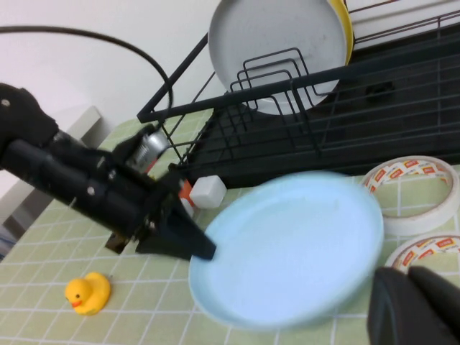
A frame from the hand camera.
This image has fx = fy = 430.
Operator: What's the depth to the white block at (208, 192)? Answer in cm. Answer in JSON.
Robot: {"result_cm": 53.5}
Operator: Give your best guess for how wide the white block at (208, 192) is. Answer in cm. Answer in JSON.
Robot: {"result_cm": 4.4}
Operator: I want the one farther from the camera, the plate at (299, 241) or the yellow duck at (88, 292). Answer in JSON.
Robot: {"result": "yellow duck"}
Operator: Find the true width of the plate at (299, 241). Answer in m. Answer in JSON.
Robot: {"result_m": 0.178}
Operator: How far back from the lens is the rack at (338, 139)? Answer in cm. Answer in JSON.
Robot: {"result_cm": 51.1}
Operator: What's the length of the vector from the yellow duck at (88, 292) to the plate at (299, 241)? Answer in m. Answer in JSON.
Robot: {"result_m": 0.243}
